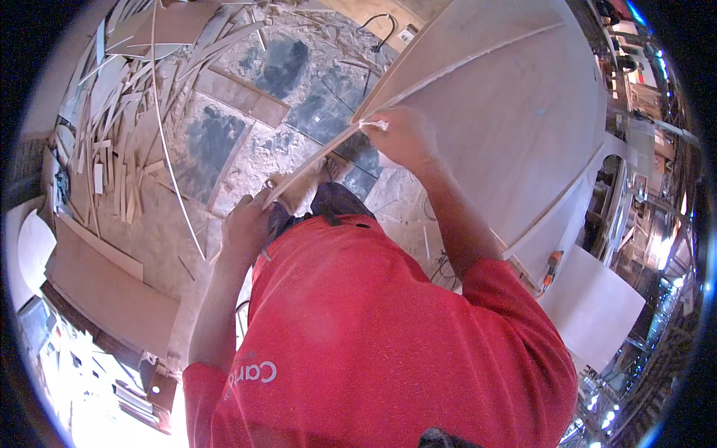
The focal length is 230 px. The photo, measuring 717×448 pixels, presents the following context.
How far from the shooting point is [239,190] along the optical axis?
1157 mm

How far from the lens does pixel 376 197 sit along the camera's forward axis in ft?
4.68

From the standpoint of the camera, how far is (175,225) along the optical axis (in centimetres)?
104.0

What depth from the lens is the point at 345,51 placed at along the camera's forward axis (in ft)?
3.52

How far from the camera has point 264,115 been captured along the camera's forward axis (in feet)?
3.44

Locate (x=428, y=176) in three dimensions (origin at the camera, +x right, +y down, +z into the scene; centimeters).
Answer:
(10.5, -8.5, 33.1)

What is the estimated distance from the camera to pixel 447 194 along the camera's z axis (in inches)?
13.21

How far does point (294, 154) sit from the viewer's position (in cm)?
119.9

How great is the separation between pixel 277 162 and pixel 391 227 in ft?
2.81

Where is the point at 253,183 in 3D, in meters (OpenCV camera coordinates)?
(-0.599, -0.276, 1.179)

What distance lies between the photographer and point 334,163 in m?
1.27

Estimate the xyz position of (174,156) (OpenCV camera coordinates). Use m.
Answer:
(-1.024, -0.423, 0.915)

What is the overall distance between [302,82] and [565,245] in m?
1.76

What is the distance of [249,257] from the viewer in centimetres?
34.0
